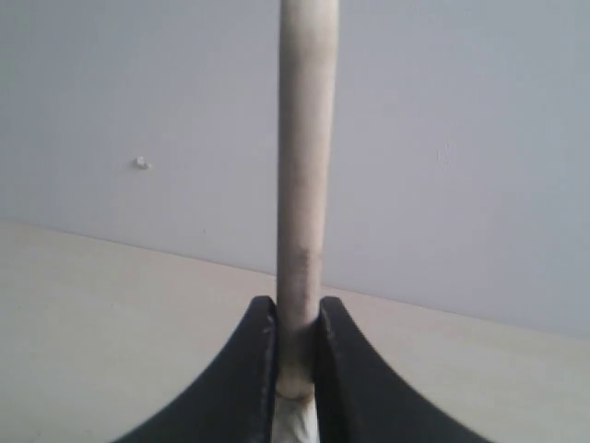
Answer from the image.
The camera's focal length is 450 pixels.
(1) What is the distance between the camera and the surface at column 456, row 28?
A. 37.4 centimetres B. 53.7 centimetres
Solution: A
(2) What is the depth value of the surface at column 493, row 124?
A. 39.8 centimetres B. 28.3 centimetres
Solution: A
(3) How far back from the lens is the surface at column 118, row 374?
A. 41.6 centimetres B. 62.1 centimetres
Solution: A
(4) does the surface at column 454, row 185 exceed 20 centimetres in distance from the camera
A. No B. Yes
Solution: B
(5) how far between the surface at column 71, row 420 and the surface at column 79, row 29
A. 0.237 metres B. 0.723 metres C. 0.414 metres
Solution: C
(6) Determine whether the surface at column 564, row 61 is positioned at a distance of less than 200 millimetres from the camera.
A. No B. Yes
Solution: A
